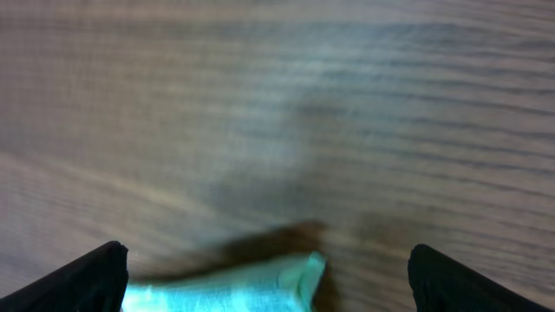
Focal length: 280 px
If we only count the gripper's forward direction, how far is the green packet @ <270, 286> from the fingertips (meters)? 0.039
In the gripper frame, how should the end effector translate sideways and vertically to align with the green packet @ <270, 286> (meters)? left 0.002 / down 0.060
